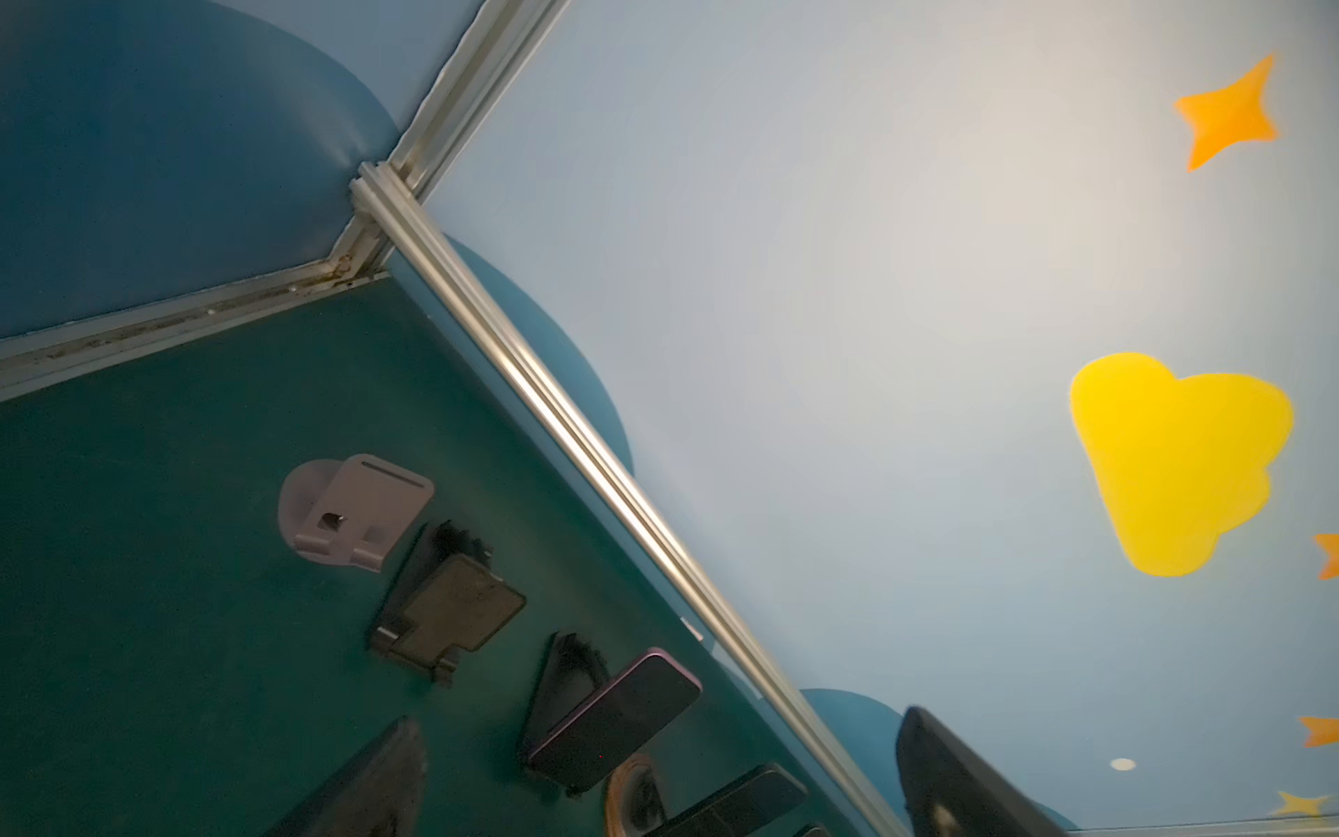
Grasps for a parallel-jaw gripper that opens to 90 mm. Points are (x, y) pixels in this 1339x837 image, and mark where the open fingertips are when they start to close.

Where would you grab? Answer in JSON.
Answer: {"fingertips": [[315, 465], [428, 525]]}

